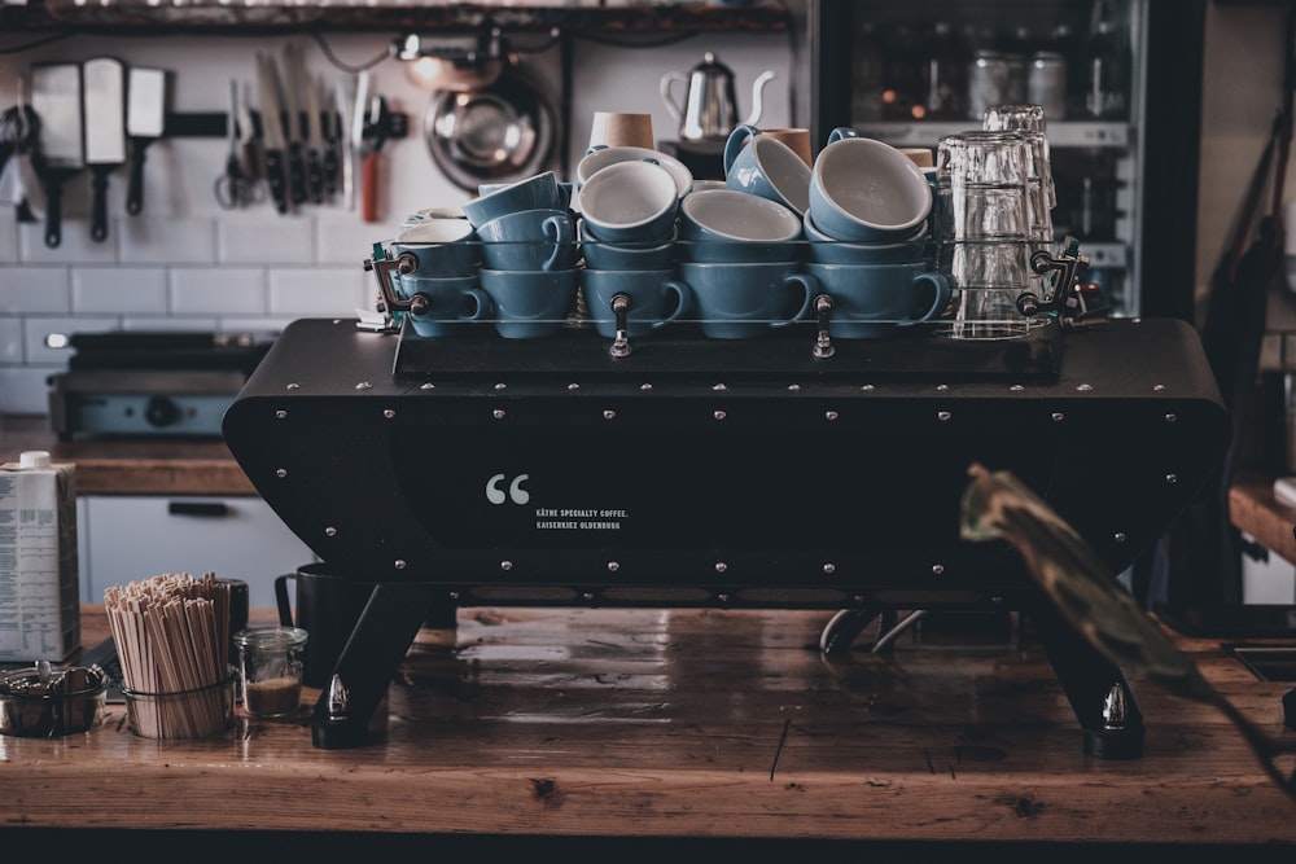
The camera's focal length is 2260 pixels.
1. What's the z-distance of the kitchen utensil on wall near <103, 132> from the camera?
3.81 m
2. please estimate depth for point <180, 255>
3.87 m
3. Tell me whether the blue ceramic cup near <880, 297> is closer to the camera than the knife on magnetic rack near <272, 134>. (Y/N)
Y
4. Distance from camera: which is greater, point <1078, 197> or point <1003, 422>?
point <1078, 197>
